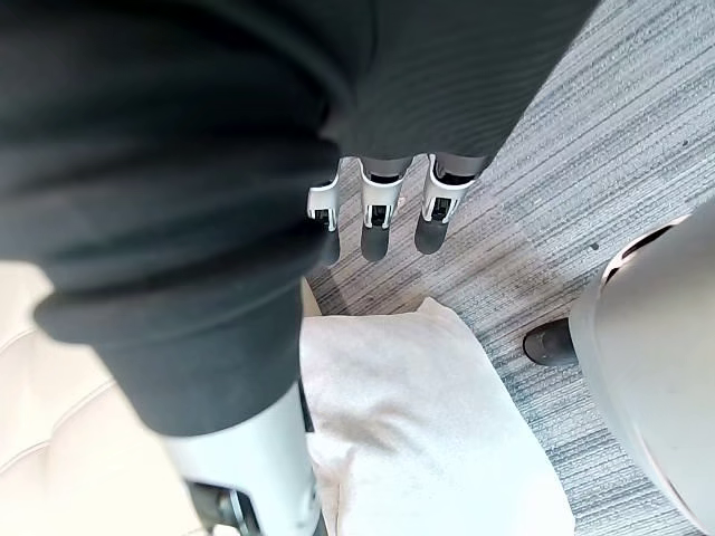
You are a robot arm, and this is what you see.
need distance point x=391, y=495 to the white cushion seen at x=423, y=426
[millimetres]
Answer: Estimated: 79 mm.
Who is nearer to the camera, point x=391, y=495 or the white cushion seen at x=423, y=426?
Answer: Point x=391, y=495.
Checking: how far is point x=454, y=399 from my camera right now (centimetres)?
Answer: Depth: 41.5 cm.
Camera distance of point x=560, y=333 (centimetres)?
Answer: I'd estimate 47.3 cm.
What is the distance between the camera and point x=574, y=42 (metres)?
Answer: Around 0.556 m.
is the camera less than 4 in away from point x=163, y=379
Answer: Yes.
